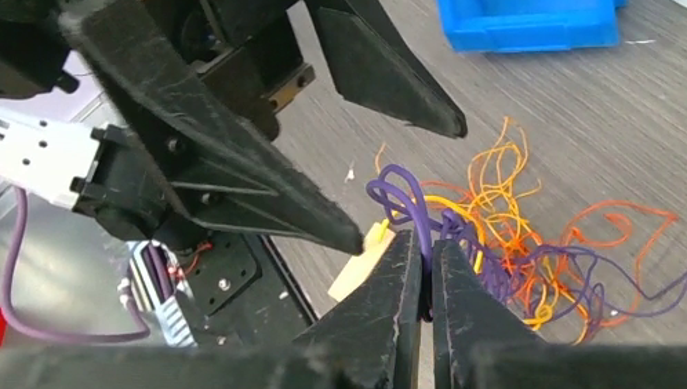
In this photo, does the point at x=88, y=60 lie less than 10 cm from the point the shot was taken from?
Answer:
no
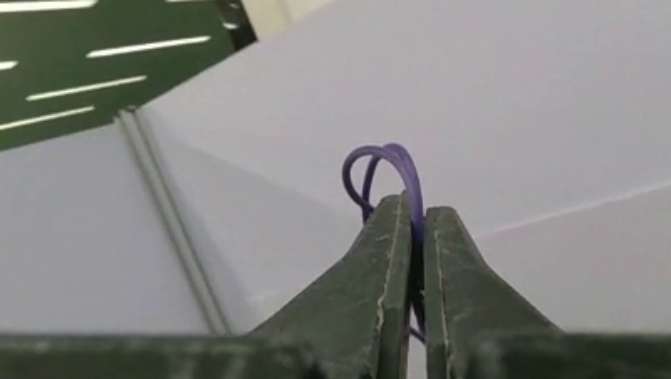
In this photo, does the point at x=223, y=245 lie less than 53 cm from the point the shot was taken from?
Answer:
no
